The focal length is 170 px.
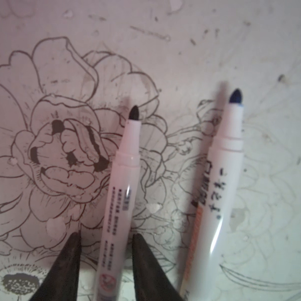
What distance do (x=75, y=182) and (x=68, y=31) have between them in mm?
69

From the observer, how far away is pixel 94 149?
0.270 ft

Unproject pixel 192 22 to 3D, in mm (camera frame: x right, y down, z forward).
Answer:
(18, -54, 83)

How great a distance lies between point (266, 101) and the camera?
97mm

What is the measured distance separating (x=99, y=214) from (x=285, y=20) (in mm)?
122

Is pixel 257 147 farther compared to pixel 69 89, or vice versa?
pixel 257 147

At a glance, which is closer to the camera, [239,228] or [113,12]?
[113,12]

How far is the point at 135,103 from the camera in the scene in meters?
0.083

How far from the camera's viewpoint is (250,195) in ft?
0.347

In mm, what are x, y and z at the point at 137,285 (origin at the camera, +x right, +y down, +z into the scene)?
(-7, 60, 84)

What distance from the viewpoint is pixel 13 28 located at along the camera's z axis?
0.064 m

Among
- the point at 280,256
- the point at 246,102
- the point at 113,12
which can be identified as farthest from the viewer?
the point at 280,256

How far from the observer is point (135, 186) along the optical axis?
0.085 m

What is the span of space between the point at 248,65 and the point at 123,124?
63 millimetres

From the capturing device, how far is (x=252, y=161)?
0.335 feet

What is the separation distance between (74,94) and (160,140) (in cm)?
4.8

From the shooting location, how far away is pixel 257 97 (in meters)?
0.096
